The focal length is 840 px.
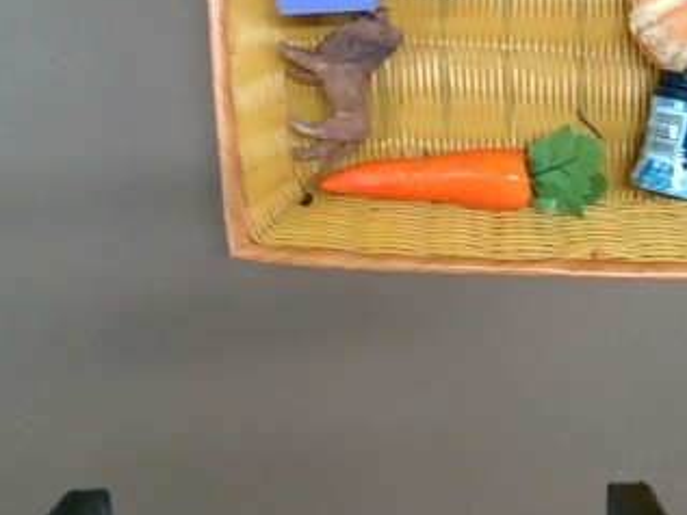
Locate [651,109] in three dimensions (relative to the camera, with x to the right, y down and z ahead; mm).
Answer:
(198, -95, 519)

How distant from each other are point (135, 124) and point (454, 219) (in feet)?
0.770

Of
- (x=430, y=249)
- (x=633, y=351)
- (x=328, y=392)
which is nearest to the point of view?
(x=430, y=249)

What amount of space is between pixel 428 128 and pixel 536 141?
75 millimetres

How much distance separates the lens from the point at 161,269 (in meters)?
0.622

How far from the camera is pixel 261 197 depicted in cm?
55.0

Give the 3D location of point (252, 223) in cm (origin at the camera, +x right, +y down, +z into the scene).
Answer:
(-5.7, -2.2, 54.2)

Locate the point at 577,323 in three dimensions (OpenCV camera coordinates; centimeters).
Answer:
(16.5, 4.6, 58.4)

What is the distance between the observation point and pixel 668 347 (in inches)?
22.79

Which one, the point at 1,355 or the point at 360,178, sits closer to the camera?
the point at 360,178

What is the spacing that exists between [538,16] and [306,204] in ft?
0.659

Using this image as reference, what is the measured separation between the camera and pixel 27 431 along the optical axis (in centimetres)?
66.5

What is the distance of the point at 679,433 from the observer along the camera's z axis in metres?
0.592

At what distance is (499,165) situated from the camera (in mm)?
539

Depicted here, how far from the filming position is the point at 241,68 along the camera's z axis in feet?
1.719

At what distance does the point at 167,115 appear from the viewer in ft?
1.953

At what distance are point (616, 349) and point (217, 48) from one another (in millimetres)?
339

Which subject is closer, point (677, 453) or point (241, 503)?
point (677, 453)

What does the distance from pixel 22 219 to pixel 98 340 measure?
0.341 ft

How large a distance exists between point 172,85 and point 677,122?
13.42 inches

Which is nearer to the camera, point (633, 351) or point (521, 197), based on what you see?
point (521, 197)

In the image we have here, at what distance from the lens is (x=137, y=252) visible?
621 mm

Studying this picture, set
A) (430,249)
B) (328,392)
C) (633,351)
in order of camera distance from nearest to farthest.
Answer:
1. (430,249)
2. (633,351)
3. (328,392)
